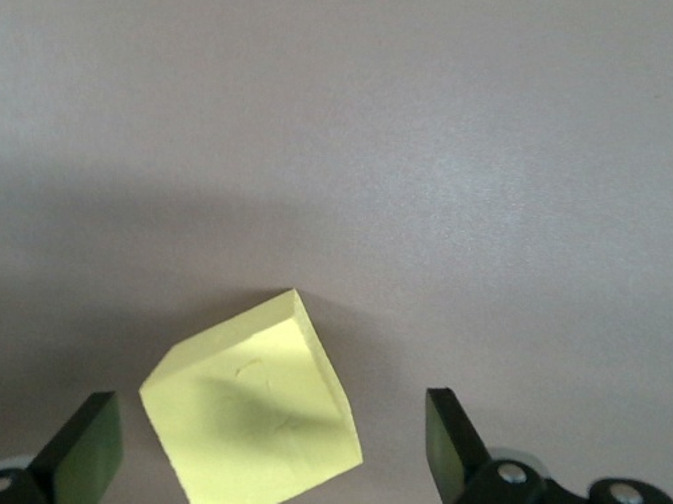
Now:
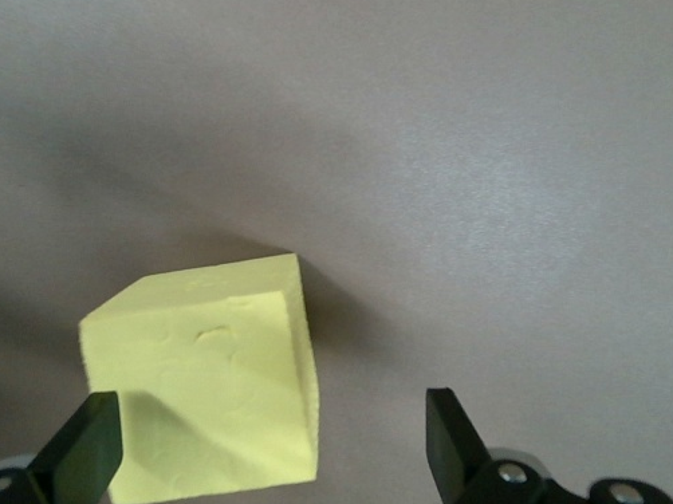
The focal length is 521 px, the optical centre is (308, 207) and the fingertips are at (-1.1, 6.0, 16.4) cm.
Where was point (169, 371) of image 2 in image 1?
[221, 410]
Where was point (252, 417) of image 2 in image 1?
[298, 429]
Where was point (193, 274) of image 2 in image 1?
[217, 328]
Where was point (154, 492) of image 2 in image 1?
out of view
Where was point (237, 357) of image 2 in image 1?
[272, 381]
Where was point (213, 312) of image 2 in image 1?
[243, 351]
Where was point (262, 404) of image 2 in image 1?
[303, 416]
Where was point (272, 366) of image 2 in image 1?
[302, 381]
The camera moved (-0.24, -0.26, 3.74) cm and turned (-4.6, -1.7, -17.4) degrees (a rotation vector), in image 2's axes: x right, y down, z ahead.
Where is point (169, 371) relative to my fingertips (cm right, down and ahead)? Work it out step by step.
Match in image 1: (221, 410)
Lens distortion: small
Without the rotation = (221, 410) rotated by (4.6, 1.7, 17.4) degrees = (190, 331)
Disparity in y = 331 - 371 = -40 px
Pixels from centre = 331 - 207 = 124 px
Depth = (focal length * move down - pixels from centre * move ahead) / disparity = (521 * (-0.26) - 124 * 3.74) / (-40) = (-135.46 - 463.76) / (-40) = -599.22 / (-40) = 15.0 cm
Right of the camera = (x - centre x) * depth / focal length = (169 - 308) * 15.0 / 521 = -4.0 cm
Down from the camera = (y - centre y) * depth / focal length = (371 - 207) * 15.0 / 521 = 4.7 cm
From the fingertips = (right, down, depth) - fingertips = (-4.0, 4.7, 15.0) - (-1.1, 6.0, 16.4) = (-2.9, -1.3, -1.4) cm
Would the fingertips close on that exact spot? maybe
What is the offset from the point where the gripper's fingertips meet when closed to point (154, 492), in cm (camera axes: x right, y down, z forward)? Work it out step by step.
Match in image 1: out of view, so can't triangulate
Depth by eye ≈ 15.5 cm
Right of the camera = (x - centre x) * depth / focal length = (154 - 308) * 15.5 / 521 = -4.6 cm
Down from the camera = (y - centre y) * depth / focal length = (492 - 207) * 15.5 / 521 = 8.5 cm
From the fingertips = (right, down, depth) - fingertips = (-4.6, 8.5, 15.5) - (-1.1, 6.0, 16.4) = (-3.5, 2.5, -0.9) cm
Would the fingertips close on that exact spot? no
